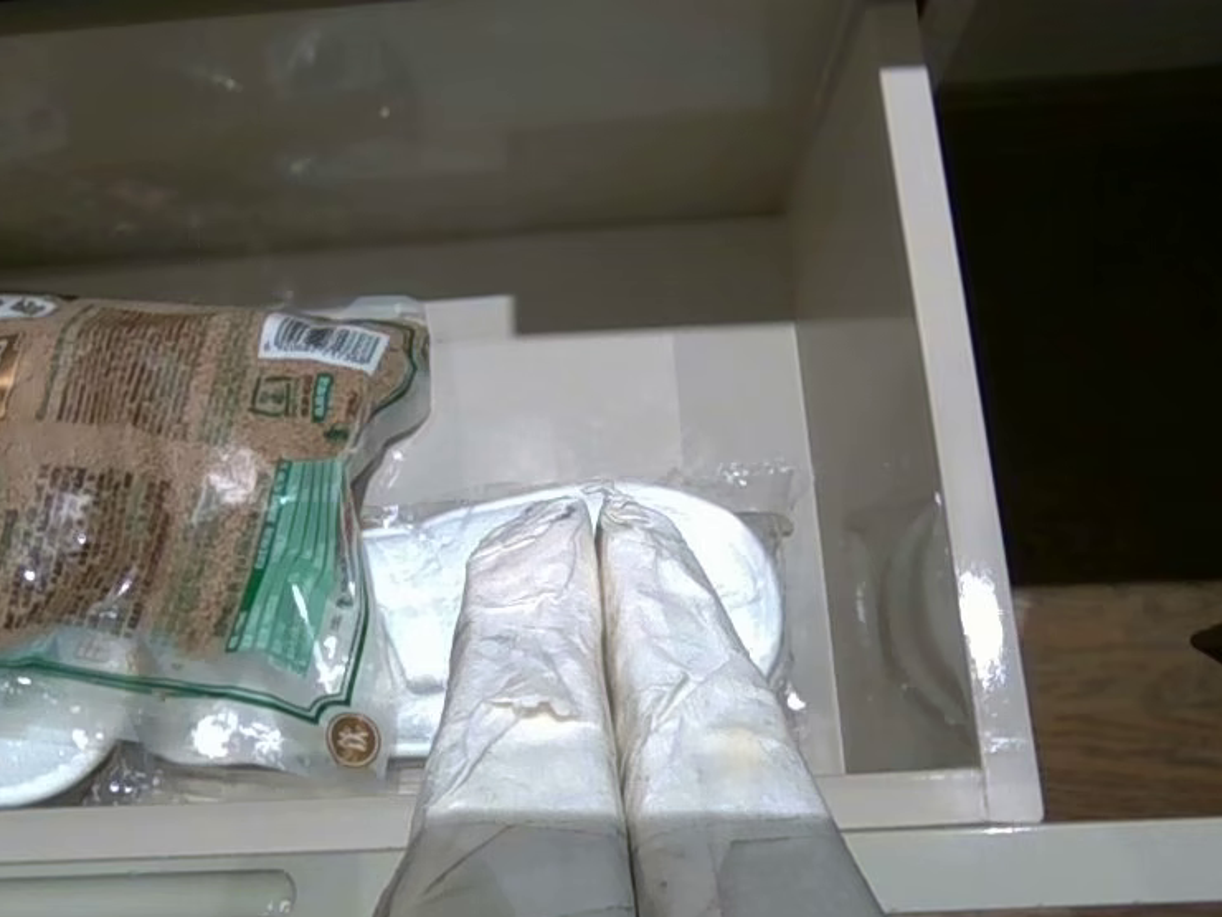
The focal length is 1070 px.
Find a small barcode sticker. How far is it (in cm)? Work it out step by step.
Position in the image: (293, 336)
Opposite edges: (262, 334), (381, 352)
Size in pixels = √((381 - 262)² + (352 - 334)²) = 120 px
True size ≈ 5.3 cm
Distance = focal length · true size / size in pixels = 1070 · 5.3 / 120 = 47.3 cm
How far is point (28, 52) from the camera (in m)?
0.372
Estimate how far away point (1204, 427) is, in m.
0.900
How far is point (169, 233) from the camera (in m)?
0.509
